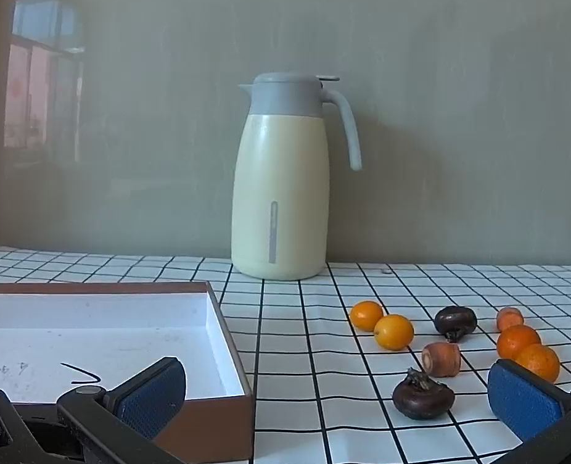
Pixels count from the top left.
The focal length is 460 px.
Question: Where along the depth axis is point (192, 131), counting from the camera?
(A) 70.1 cm
(B) 37.3 cm
Answer: (A)

Question: Would you say point (88, 277) or point (447, 164) is farther from the camera?
(A) point (88, 277)
(B) point (447, 164)
Answer: (B)

Question: How far does the camera sit from point (166, 223)?
(A) 140.2 cm
(B) 37.3 cm
(C) 72.3 cm
Answer: (C)

Question: How far apart, point to point, are point (192, 131) and point (166, 223)?
(A) 31.8 cm
(B) 15.1 cm
Answer: (B)

Question: From the camera, how far is point (338, 74)?
(A) 68.8 cm
(B) 42.2 cm
(C) 15.8 cm
(D) 25.9 cm
Answer: (A)

Question: Find the distance between point (140, 0) and the camera.
(A) 66.4 cm
(B) 128.6 cm
(C) 17.7 cm
(D) 34.3 cm
Answer: (A)

Question: how far away is point (351, 224) from the camera in this shot
(A) 72.6 cm
(B) 155.5 cm
(C) 333.0 cm
Answer: (A)

